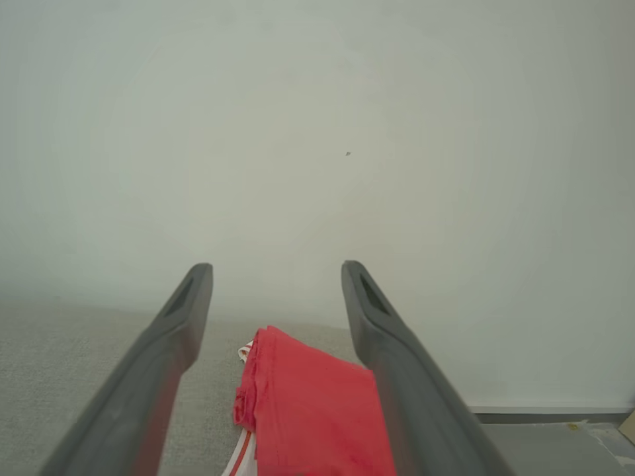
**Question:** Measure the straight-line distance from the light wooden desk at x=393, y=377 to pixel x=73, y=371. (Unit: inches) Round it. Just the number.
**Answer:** no light wooden desk in this image

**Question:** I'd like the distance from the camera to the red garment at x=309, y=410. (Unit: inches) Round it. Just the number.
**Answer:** 9

